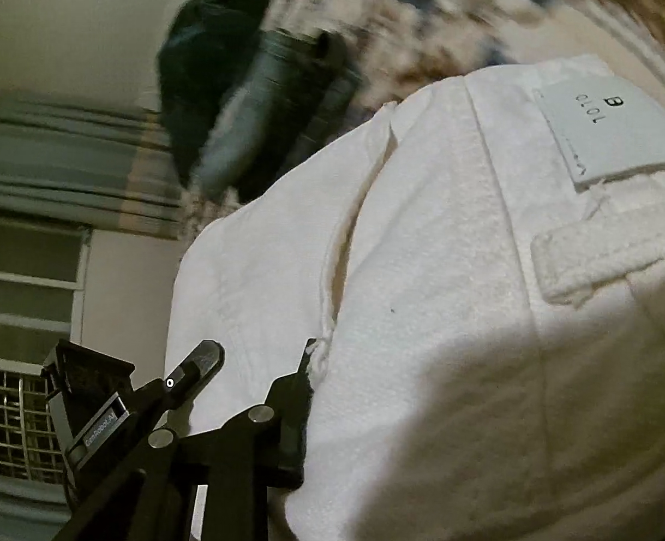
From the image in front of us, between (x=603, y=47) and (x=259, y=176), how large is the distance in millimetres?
487

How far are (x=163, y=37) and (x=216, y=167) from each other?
1.801 meters

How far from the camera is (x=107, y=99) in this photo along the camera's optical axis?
1.758m

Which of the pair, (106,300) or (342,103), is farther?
(106,300)

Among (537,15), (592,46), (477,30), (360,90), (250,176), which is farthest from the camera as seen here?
(250,176)

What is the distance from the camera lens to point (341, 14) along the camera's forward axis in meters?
0.468

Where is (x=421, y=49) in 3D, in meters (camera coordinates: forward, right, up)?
(0.293, 0.090, 0.234)

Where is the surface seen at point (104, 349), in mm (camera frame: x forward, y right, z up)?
(1444, -1205, -411)

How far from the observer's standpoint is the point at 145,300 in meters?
1.670

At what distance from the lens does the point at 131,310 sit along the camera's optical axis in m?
1.601

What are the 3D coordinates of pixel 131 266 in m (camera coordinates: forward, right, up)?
(1.690, -1.156, 0.021)

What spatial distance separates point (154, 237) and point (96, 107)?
110.9 cm

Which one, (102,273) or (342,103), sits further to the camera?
(102,273)

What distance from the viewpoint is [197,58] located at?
40.68 inches

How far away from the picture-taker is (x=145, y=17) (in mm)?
1333

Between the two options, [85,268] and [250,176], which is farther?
[85,268]

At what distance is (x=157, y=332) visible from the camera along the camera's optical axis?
1.639 meters

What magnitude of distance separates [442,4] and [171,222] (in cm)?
189.7

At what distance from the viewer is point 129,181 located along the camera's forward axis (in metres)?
1.755

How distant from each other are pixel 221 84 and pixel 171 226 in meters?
0.980

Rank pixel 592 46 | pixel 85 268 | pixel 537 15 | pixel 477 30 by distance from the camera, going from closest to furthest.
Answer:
pixel 592 46 → pixel 537 15 → pixel 477 30 → pixel 85 268

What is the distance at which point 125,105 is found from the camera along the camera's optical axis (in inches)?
72.68

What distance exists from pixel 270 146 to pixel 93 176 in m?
1.802
